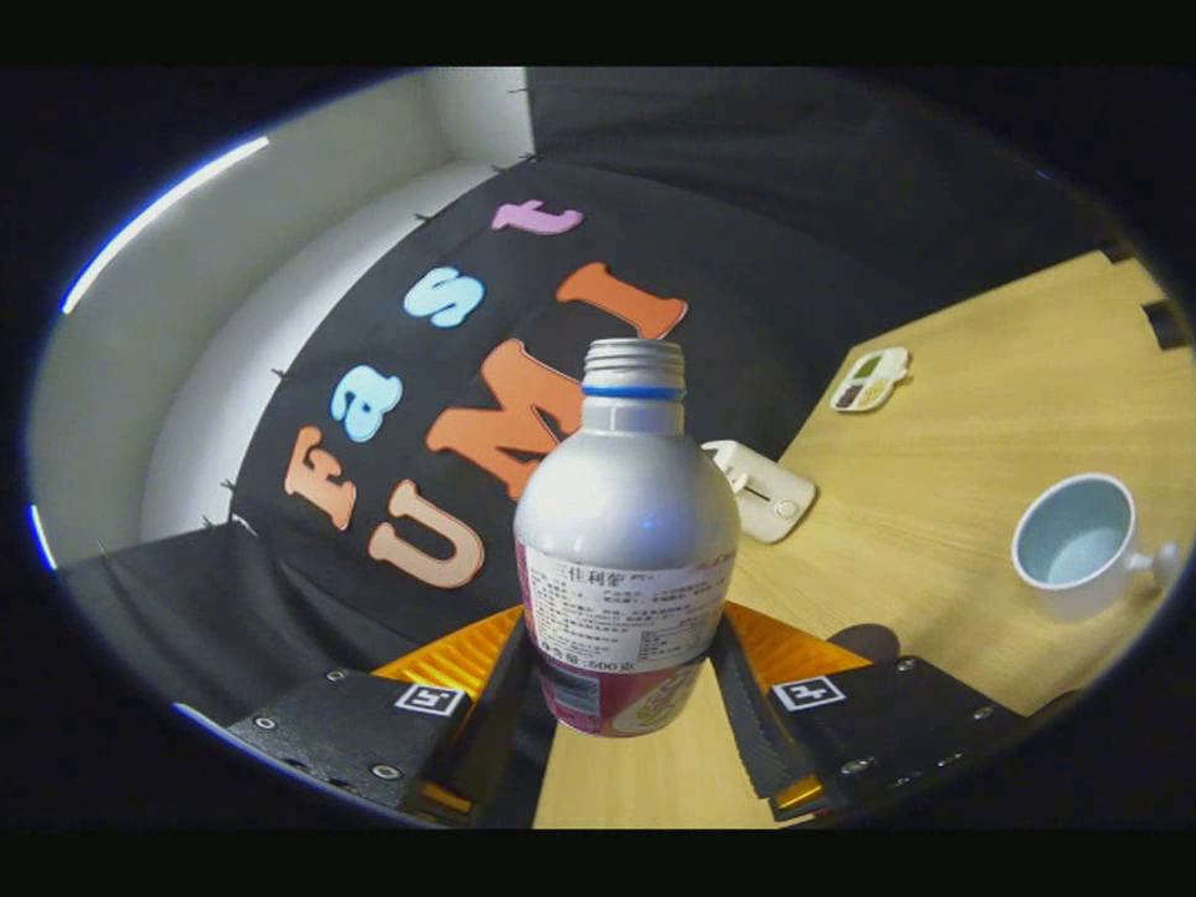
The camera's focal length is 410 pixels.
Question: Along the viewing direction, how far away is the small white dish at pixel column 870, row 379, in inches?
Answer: 19.9 in

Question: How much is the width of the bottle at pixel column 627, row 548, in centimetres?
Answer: 6.0 cm

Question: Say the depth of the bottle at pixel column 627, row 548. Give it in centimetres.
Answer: 9.2 cm

